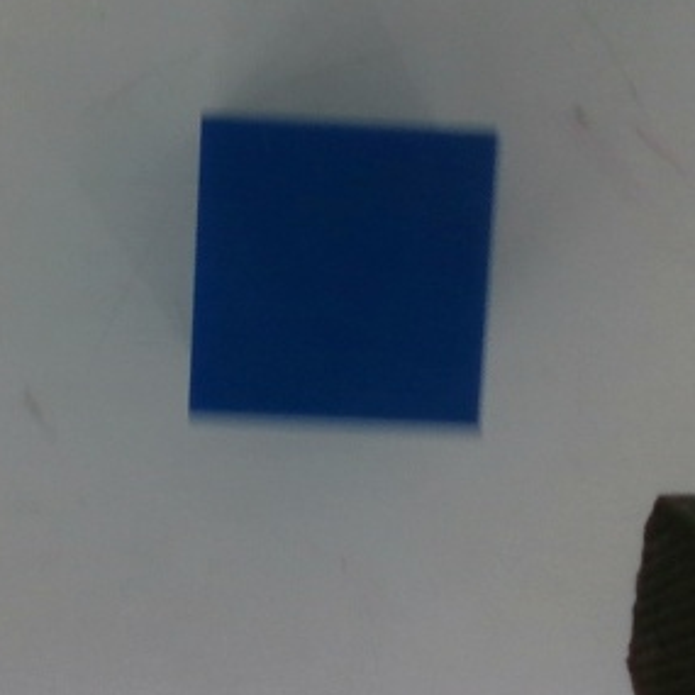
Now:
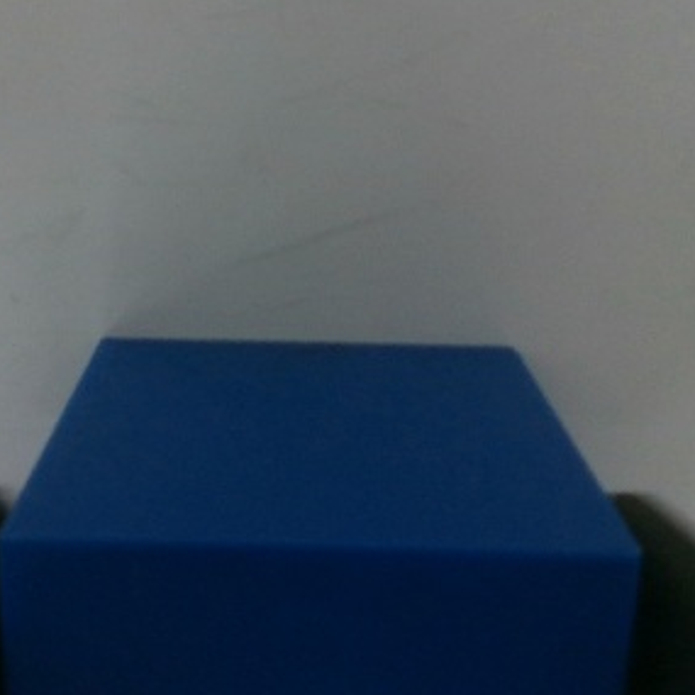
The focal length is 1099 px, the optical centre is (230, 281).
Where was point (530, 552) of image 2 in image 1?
[445, 135]
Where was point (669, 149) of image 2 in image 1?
[526, 23]
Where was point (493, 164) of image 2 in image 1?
[429, 27]
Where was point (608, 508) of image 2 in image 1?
on the gripper
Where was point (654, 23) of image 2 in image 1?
out of view
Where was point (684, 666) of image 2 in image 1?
on the gripper
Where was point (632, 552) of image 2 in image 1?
on the gripper
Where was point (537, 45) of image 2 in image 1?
out of view
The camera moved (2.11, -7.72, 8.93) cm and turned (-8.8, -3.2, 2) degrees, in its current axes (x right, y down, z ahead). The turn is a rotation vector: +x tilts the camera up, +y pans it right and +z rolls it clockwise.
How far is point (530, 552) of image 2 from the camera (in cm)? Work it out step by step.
Same point in image 1: (445, 135)
Lens distortion: small
Corrected for the turn = (445, 135) rotated by (8.8, 3.2, -2) degrees = (510, -54)
Shift in y = -54 - 552 = -606 px
Pixels from centre = -54 - 281 = -335 px
Depth = (focal length * move down - pixels from centre * move ahead) / shift = (1099 * (-7.72) - (-335) * 8.93) / (-606) = (-8484.28 - (-2991.55)) / (-606) = -5492.73 / (-606) = 9.1 cm
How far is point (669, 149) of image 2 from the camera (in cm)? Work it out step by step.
Same point in image 1: (526, 23)
Lens distortion: small
Corrected for the turn = (526, 23) rotated by (8.8, 3.2, -2) degrees = (597, -182)
Shift in y = -182 - 149 = -331 px
Pixels from centre = -182 - 281 = -463 px
Depth = (focal length * move down - pixels from centre * move ahead) / shift = (1099 * (-7.72) - (-463) * 8.93) / (-331) = (-8484.28 - (-4134.59)) / (-331) = -4349.69 / (-331) = 13.1 cm
